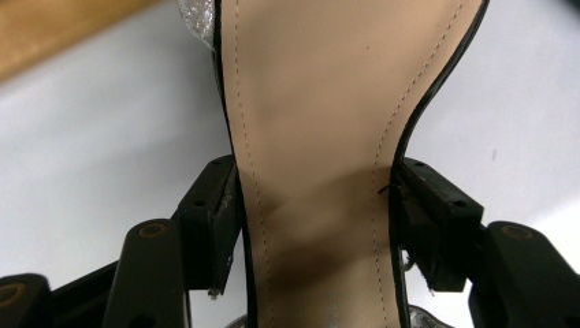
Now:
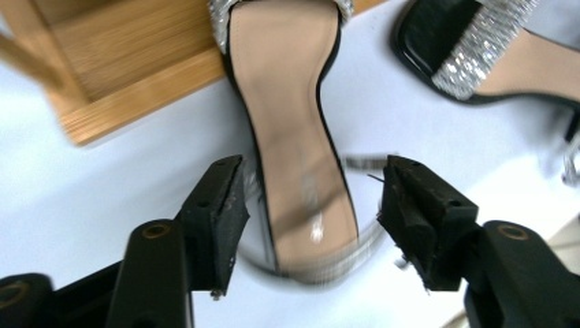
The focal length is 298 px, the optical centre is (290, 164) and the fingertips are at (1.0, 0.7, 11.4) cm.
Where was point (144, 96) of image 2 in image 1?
[61, 12]
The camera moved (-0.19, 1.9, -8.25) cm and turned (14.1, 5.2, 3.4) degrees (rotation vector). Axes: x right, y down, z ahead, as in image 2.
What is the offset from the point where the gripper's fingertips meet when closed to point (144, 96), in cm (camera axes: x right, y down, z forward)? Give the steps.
In image 1: (61, 12)
Lens distortion: small
Corrected for the turn = (61, 12) rotated by (-14.1, -5.2, -3.4) degrees = (31, 102)
Shift in x = 31 - 144 = -113 px
Pixels from centre = 31 - 290 = -259 px
Depth = (focal length * move right - pixels from centre * move ahead) / shift = (298 * (-0.19) - (-259) * (-8.25)) / (-113) = (-56.62 - 2136.75) / (-113) = -2193.37 / (-113) = 19.4 cm
Right of the camera = (x - centre x) * depth / focal length = (144 - 290) * 19.4 / 298 = -9.5 cm
Down from the camera = (y - centre y) * depth / focal length = (96 - 164) * 19.4 / 298 = -4.4 cm
Offset = (right, down, depth) - fingertips = (-9.5, -4.4, 19.4) - (1.0, 0.7, 11.4) = (-10.5, -5.1, 8.0) cm
Between the fingers? no
